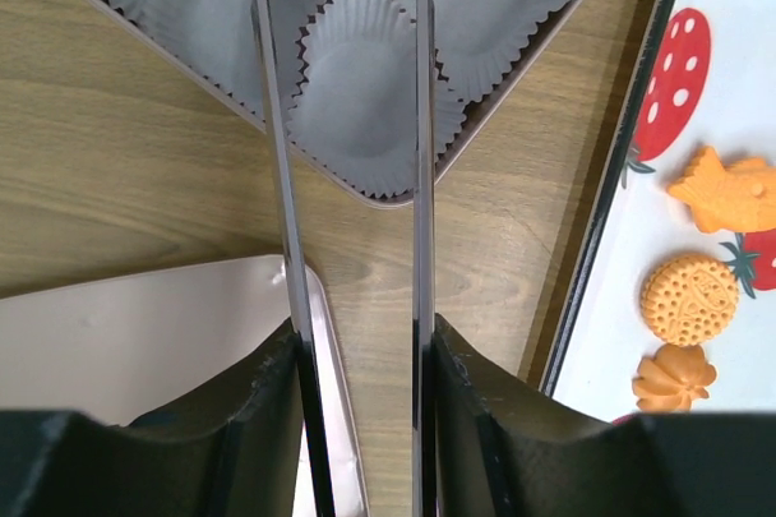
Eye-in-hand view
> A card covers exactly one half of the image, left or right. Which half must it be if the orange cookie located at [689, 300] is hidden?
[A] right
[B] left
A
> Should a planner that only sees the right half of the picture be able to grasp the orange cookie?
[A] yes
[B] no
A
